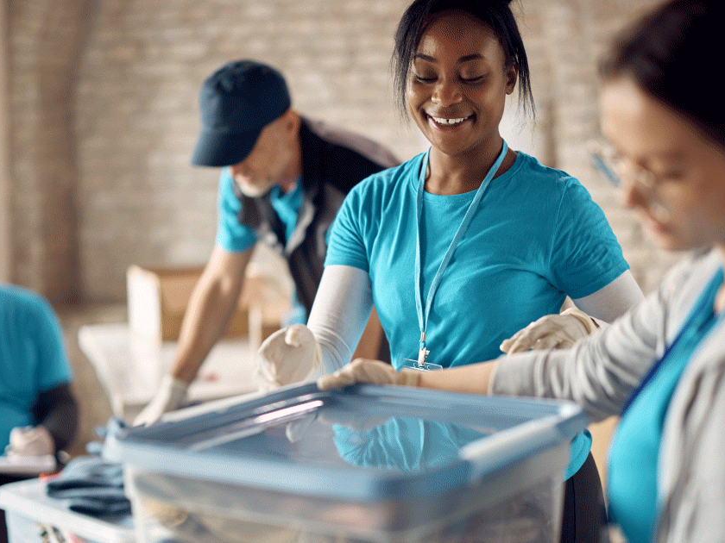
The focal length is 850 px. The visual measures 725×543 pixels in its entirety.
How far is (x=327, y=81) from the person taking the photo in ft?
16.5

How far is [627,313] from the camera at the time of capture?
2.93ft

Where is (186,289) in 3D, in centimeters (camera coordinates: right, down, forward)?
(-74, 7, 356)

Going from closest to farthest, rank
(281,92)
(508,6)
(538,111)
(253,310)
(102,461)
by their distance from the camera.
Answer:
(508,6) → (102,461) → (281,92) → (253,310) → (538,111)

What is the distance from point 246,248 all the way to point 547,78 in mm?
3045

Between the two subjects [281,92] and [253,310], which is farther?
[253,310]

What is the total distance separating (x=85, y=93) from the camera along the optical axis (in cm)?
511

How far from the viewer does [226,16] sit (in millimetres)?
5034

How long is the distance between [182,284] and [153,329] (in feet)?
1.04

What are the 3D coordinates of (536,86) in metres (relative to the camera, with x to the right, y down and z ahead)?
(0.99, -1.05, 4.82)

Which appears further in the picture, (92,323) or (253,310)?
(92,323)

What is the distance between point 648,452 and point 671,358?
3.4 inches

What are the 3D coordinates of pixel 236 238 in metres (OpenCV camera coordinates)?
(-0.34, -0.09, 2.27)

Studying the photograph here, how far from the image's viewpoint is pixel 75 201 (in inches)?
205

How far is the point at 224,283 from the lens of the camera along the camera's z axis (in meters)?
2.33

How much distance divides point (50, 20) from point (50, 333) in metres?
2.73

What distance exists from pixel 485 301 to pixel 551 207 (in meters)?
0.16

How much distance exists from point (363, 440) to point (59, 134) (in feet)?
15.3

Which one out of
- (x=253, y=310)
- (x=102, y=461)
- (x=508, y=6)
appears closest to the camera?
(x=508, y=6)

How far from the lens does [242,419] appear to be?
859mm

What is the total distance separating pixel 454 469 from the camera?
644 millimetres

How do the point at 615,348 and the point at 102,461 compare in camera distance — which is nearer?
the point at 615,348

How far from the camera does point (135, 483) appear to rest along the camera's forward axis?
2.48 ft
